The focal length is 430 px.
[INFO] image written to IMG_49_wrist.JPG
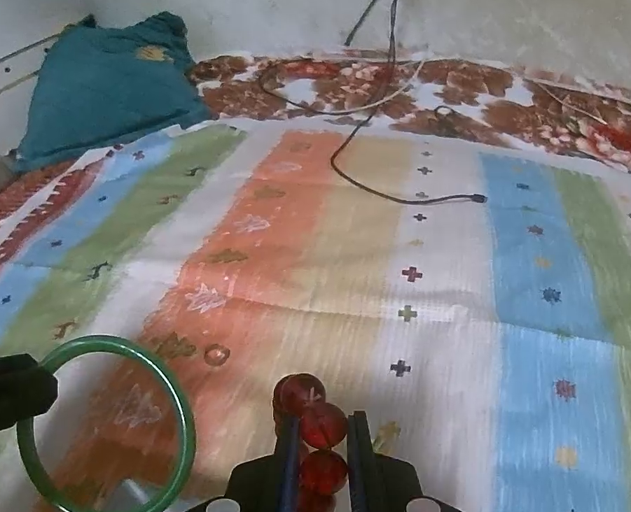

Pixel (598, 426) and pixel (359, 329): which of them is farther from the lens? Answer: Pixel (359, 329).
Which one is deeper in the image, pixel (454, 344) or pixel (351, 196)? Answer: Pixel (351, 196).
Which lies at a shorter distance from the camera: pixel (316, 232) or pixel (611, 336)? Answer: Pixel (611, 336).
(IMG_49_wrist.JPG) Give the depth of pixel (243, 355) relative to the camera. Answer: ~0.343 meters.
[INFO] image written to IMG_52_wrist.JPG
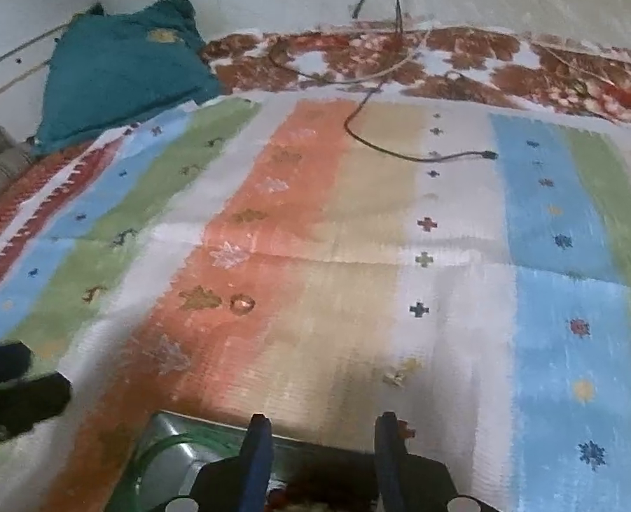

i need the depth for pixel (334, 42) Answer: ~0.912 meters.
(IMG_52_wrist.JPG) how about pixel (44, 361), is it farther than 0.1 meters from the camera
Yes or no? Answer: Yes.
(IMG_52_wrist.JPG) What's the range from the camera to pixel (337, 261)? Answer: ~0.400 meters.
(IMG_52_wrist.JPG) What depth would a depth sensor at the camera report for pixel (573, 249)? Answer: ~0.376 meters.
